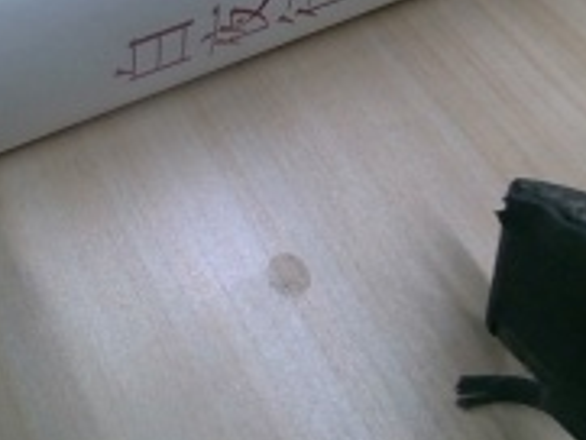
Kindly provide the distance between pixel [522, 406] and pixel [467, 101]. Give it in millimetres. 50
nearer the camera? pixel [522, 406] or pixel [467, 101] pixel [522, 406]
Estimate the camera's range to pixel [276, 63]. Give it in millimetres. 124
